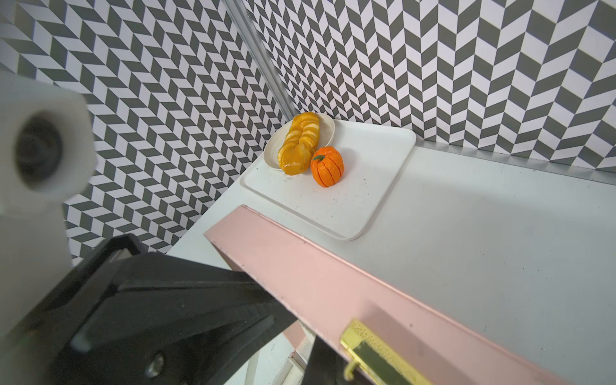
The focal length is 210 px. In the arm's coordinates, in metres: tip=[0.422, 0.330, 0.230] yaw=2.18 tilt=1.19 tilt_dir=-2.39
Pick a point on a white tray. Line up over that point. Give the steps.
White tray: pixel (338, 207)
Going straight down, the gripper lands at: (329, 322)
Error right in the picture ≈ -0.040 m, ignoring height (the point only appears right of the landing spot because of the viewpoint)
Error up in the picture ≈ 0.223 m
Picture right, in the arm's axes = (cos(yaw), sin(yaw)) = (cos(2.18), sin(2.18)) = (-0.572, 0.820)
Picture up, in the arm's axes = (-sin(yaw), cos(yaw)) = (-0.820, -0.572)
Move = error right × picture right + error up × picture up = -0.040 × (-0.572, 0.820) + 0.223 × (-0.820, -0.572) = (-0.160, -0.160) m
Target = tip + move = (0.422, 0.330) + (-0.160, -0.160) = (0.262, 0.170) m
Length of the move = √((-0.160)² + (-0.160)²) = 0.226 m
Lined up before moving (within 0.02 m)? 0.226 ≥ 0.02, so no
